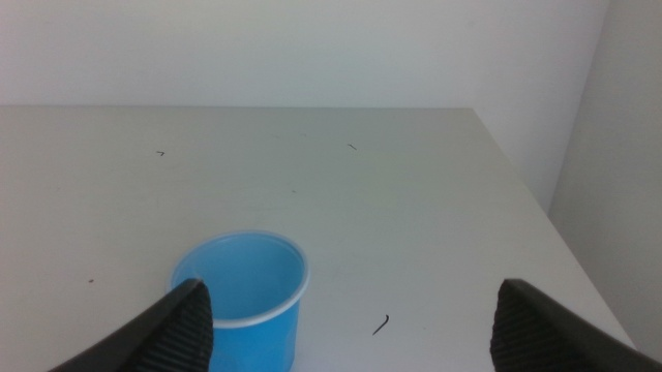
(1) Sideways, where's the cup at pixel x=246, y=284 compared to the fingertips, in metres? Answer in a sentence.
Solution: Relative to the jaws, the side-to-side position of the cup at pixel x=246, y=284 is 0.056m left.
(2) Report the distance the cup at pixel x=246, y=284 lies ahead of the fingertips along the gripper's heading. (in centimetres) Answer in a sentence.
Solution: The gripper's remaining advance to be level with the cup at pixel x=246, y=284 is 14.2cm.
